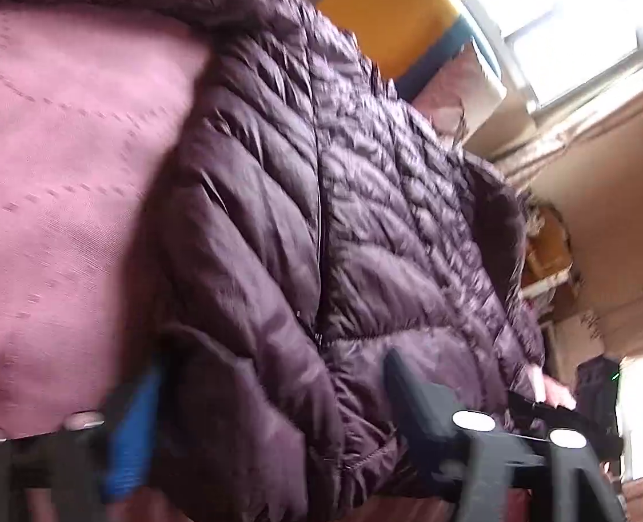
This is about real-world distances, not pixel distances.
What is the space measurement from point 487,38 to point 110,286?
69.96 inches

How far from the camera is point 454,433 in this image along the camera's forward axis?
70mm

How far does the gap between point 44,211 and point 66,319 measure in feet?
0.117

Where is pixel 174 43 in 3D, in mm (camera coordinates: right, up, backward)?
(-85, 133, -170)

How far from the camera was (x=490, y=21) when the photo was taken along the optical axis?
119.2 centimetres

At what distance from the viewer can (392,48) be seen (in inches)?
38.38

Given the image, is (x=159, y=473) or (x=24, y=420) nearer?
(x=24, y=420)

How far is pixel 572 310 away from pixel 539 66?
2110mm

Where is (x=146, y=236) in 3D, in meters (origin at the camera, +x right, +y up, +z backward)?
(-0.060, 0.008, -0.110)

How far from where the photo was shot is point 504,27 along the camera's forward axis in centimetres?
124.1

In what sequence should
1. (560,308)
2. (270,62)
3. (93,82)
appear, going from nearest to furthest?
(93,82), (270,62), (560,308)

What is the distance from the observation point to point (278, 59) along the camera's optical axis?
206 mm

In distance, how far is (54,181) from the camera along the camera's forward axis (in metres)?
0.089

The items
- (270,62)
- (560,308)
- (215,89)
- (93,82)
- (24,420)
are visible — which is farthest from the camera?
(560,308)

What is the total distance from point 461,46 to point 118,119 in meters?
1.237

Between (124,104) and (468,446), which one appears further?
(124,104)

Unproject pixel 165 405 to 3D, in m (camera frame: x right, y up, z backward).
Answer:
(-0.044, -0.042, -0.088)

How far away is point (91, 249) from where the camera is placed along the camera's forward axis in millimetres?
92

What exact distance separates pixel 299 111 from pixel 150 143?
95 millimetres

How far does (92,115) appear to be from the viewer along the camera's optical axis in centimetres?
11.0

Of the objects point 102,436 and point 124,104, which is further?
point 124,104

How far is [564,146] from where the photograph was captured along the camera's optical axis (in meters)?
1.541

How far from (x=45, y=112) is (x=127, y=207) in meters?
0.054
